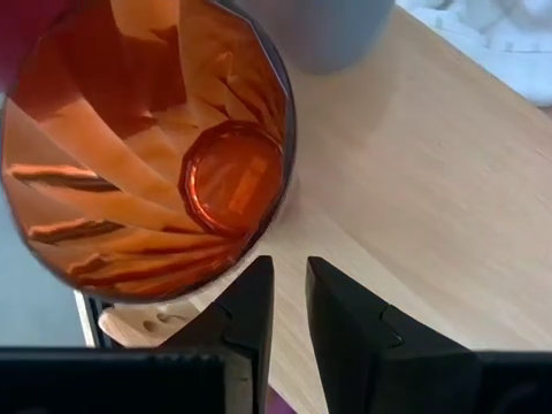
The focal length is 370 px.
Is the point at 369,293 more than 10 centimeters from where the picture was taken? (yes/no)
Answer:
no
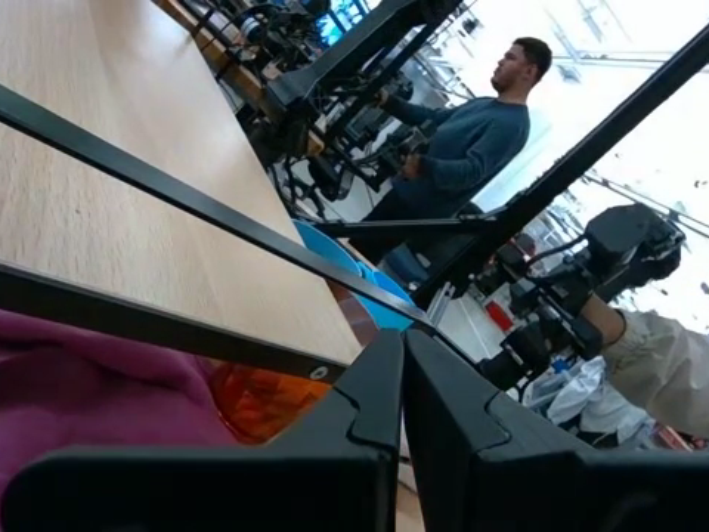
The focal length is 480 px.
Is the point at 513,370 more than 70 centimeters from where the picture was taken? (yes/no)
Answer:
yes
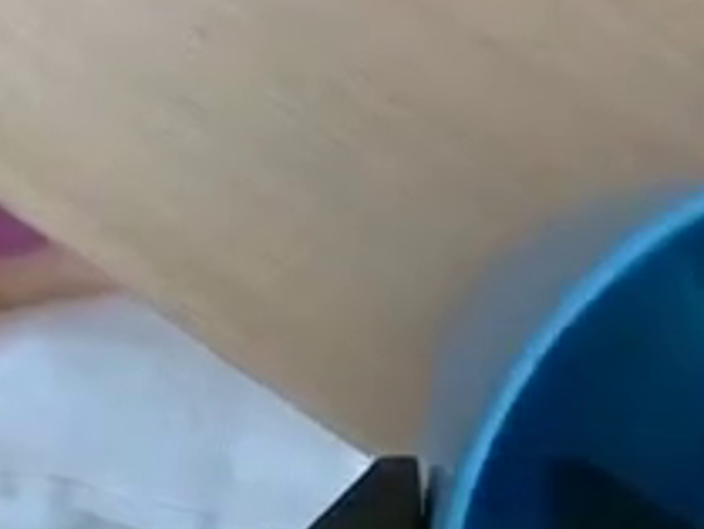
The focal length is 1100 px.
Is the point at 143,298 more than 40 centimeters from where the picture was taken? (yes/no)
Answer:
no
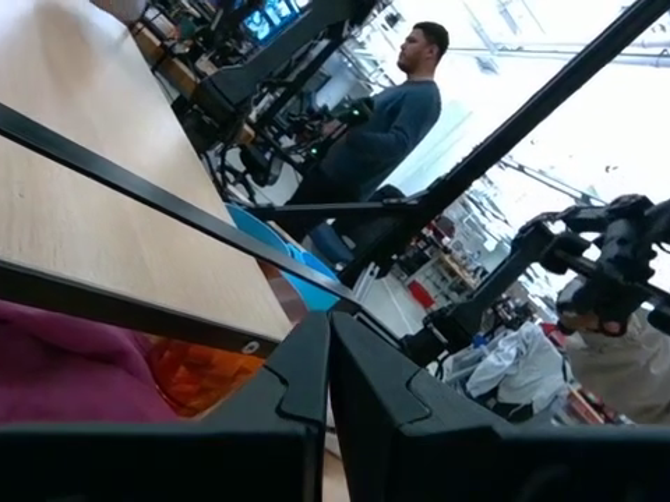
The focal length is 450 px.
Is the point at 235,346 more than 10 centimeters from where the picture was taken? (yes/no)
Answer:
yes
